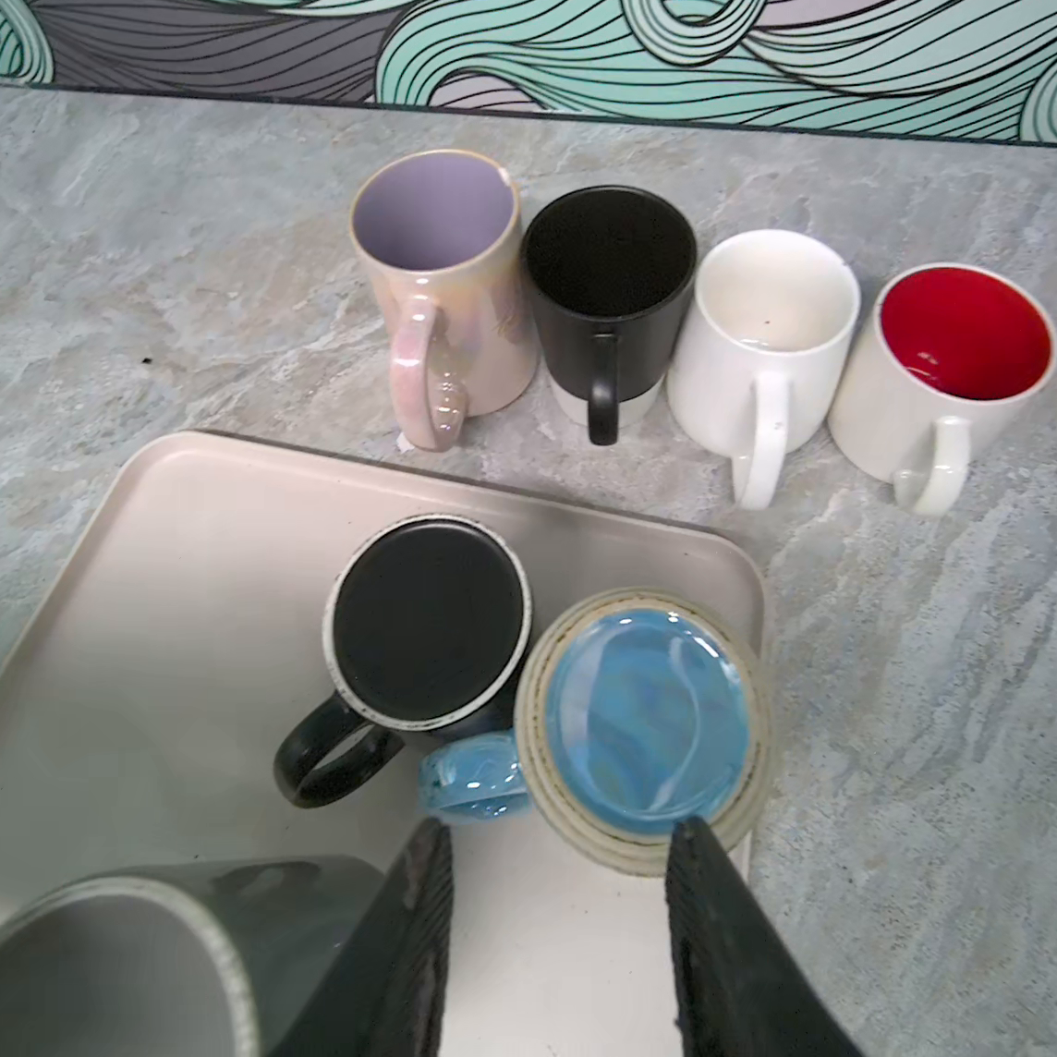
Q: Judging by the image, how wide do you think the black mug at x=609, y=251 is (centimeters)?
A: 7.6 centimeters
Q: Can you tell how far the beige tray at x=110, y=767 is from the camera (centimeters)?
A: 30.7 centimeters
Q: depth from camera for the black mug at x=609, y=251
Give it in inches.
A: 14.1 inches
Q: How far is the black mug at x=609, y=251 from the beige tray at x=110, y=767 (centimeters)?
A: 36.2 centimeters
